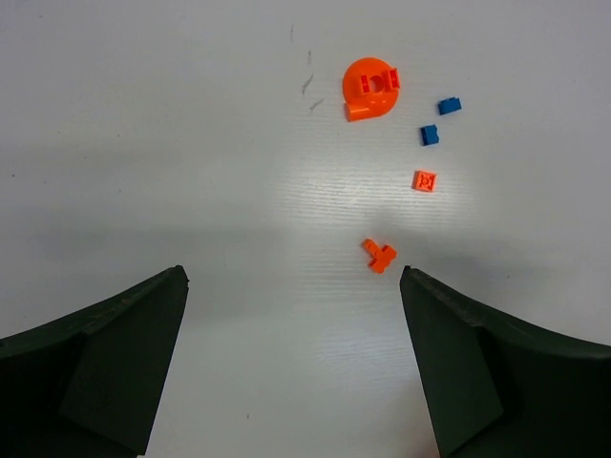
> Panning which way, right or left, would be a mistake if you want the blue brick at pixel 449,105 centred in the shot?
left
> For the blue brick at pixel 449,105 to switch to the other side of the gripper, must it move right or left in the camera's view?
left
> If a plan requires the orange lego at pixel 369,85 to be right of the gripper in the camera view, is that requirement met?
yes
